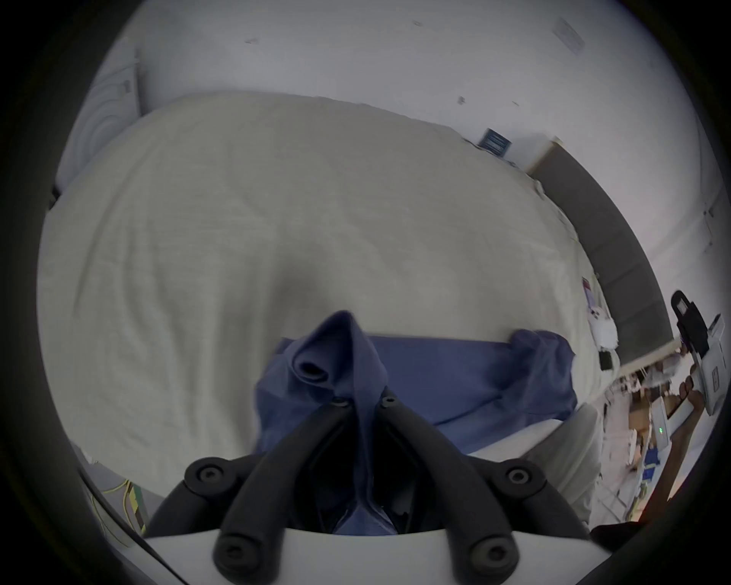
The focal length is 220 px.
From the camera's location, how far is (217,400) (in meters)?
0.164

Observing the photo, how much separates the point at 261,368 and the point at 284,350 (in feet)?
0.104

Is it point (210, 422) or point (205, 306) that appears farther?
point (205, 306)

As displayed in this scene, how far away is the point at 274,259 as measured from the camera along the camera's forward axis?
25.1cm

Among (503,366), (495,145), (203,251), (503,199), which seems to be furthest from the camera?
(495,145)

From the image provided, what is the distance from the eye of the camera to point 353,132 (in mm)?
473

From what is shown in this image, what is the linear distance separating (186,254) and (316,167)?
26.9 cm

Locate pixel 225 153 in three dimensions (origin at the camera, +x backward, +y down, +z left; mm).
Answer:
(-314, -282, 284)

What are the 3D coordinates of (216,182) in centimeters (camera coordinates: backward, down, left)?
(-27.7, -18.8, 25.5)

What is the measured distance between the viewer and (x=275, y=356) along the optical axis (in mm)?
202

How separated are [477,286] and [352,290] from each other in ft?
0.713

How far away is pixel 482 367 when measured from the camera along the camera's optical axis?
0.258 meters

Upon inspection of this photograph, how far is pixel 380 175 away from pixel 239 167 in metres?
0.272

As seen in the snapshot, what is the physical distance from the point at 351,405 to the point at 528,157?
1.519 metres

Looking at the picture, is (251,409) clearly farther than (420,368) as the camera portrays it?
No

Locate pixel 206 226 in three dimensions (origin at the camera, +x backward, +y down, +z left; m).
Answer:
(-0.242, -0.095, 0.225)

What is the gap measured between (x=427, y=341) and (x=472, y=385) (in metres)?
0.085

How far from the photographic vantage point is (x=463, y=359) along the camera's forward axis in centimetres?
25.6

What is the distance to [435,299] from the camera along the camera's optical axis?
29.6cm

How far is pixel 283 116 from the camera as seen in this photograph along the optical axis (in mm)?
446

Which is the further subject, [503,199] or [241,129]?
[503,199]

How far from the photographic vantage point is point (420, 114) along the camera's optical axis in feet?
2.525

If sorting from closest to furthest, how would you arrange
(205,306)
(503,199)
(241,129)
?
1. (205,306)
2. (241,129)
3. (503,199)
